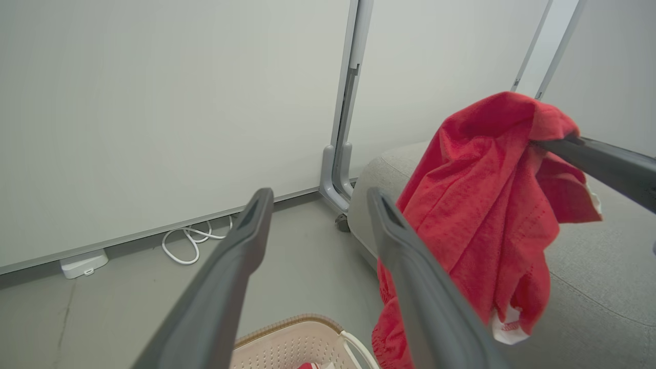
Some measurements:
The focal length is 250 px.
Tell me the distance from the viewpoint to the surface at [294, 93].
69.0 centimetres

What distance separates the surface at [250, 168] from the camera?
73.3 centimetres

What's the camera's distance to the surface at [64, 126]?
45.8 centimetres

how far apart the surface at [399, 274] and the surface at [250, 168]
70.9 centimetres

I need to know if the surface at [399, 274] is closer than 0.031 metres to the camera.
no

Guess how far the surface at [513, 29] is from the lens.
107.2 centimetres

